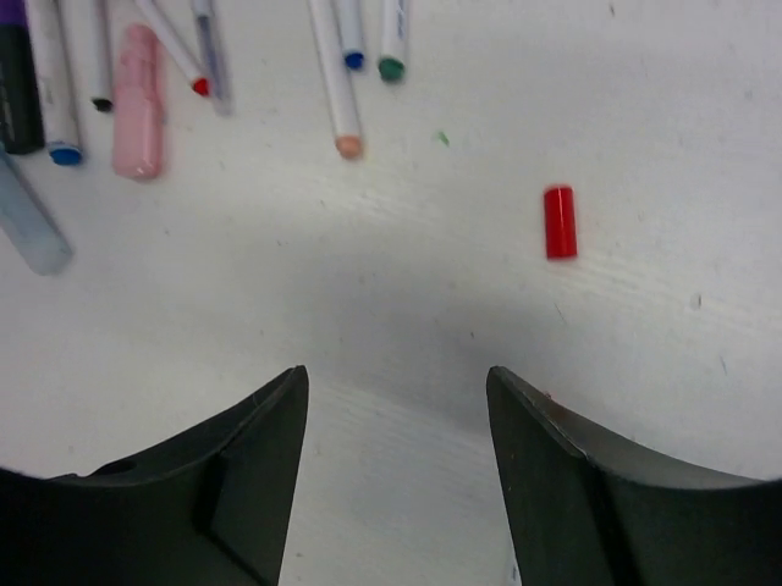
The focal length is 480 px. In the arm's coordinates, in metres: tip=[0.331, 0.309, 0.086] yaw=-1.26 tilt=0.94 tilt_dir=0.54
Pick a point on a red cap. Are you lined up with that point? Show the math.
Red cap: pixel (557, 198)
Spot straight below the gripper: (445, 343)
Gap right in the picture: about 0.050 m
Gap up in the picture: about 0.063 m
Picture right, in the arm's axes = (cos(yaw), sin(yaw)) = (cos(-1.26), sin(-1.26)) = (0.306, -0.952)
Picture up, in the arm's axes = (-sin(yaw), cos(yaw)) = (0.952, 0.306)
Move = gap right * picture right + gap up * picture up = 0.050 * (0.306, -0.952) + 0.063 * (0.952, 0.306) = (0.075, -0.028) m
New position = tip + move = (0.331, 0.309) + (0.075, -0.028) = (0.406, 0.281) m
Distance to move = sqrt(0.075^2 + (-0.028)^2) = 0.080 m
Lined up (within 0.02 m)? 0.080 >= 0.02, so no
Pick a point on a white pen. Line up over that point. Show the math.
White pen: pixel (53, 73)
Spot straight below the gripper: (445, 343)
Gap right in the picture: about -0.228 m
Gap up in the picture: about 0.152 m
Picture right, in the arm's axes = (cos(yaw), sin(yaw)) = (cos(-1.26), sin(-1.26)) = (0.306, -0.952)
Picture up, in the arm's axes = (-sin(yaw), cos(yaw)) = (0.952, 0.306)
Move = gap right * picture right + gap up * picture up = -0.228 * (0.306, -0.952) + 0.152 * (0.952, 0.306) = (0.075, 0.264) m
New position = tip + move = (0.331, 0.309) + (0.075, 0.264) = (0.406, 0.573) m
Distance to move = sqrt(0.075^2 + 0.264^2) = 0.274 m
Already lined up (within 0.02 m)? 0.274 >= 0.02, so no
